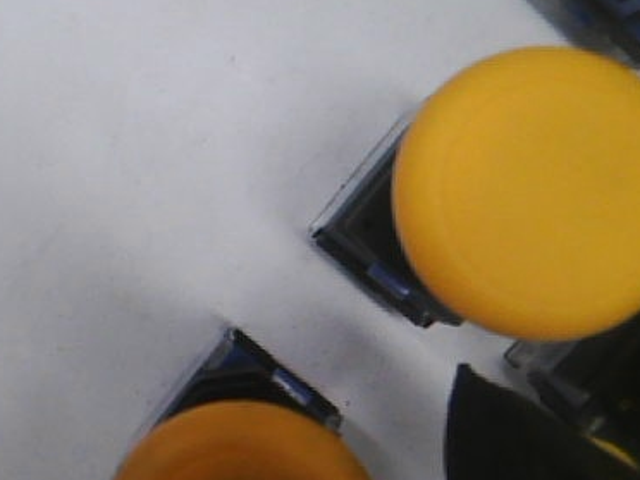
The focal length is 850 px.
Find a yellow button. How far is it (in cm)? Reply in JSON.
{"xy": [546, 188], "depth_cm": 11.0}
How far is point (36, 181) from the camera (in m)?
0.19
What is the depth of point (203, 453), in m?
0.11
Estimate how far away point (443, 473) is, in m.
0.18
